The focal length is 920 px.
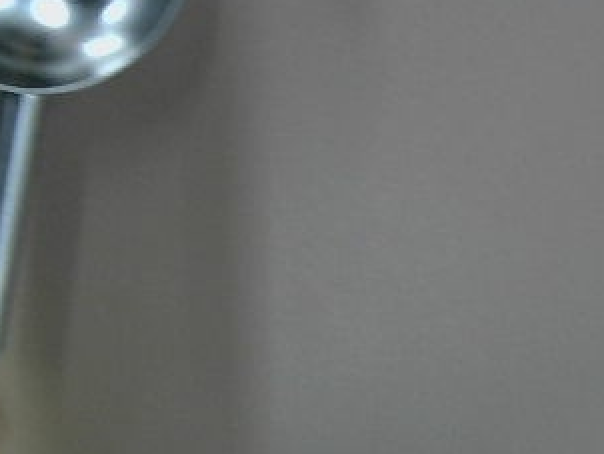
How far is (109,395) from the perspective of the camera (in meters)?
0.398

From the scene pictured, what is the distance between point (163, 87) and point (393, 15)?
0.090 metres

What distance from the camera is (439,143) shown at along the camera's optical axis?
34.4cm

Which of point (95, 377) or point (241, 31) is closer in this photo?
point (241, 31)

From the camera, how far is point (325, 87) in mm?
343

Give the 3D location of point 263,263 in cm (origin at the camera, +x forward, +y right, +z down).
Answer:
(36.9, -1.5, 1.4)

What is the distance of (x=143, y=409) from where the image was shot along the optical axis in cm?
39.8

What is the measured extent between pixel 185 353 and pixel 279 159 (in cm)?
9.2

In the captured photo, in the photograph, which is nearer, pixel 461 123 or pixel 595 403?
pixel 461 123

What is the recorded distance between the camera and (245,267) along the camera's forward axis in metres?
0.371

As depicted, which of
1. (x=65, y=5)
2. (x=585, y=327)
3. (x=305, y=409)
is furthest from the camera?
(x=305, y=409)

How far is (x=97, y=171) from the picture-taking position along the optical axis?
365 mm

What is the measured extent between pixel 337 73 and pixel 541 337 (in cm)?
13.3

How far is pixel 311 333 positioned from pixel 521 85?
0.426 ft

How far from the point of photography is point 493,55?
330mm

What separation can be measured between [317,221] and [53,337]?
12.0cm

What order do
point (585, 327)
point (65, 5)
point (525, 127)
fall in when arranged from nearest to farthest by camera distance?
point (65, 5), point (525, 127), point (585, 327)

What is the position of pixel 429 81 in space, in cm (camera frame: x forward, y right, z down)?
(33.6, 4.7, -5.4)

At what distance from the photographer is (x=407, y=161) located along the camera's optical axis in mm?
348

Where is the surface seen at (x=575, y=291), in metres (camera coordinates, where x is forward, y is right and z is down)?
(0.356, 0.107, 0.025)

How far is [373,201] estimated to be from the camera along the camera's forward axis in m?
0.355

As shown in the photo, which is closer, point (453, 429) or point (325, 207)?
point (325, 207)

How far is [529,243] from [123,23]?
169mm
